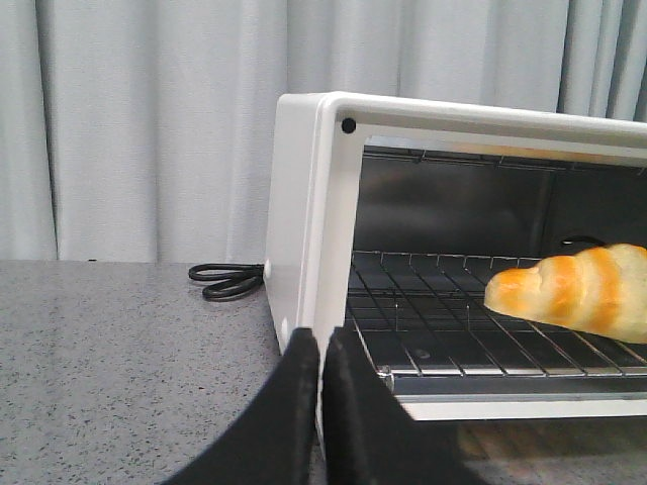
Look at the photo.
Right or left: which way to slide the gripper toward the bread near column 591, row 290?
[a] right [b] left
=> [a] right
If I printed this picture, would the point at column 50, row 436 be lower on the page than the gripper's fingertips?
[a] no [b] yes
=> [b] yes
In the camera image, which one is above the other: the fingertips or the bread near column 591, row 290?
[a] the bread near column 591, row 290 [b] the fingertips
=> [a] the bread near column 591, row 290
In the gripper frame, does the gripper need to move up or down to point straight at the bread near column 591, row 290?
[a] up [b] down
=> [b] down
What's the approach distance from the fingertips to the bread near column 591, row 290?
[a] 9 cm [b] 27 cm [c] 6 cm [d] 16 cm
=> [d] 16 cm
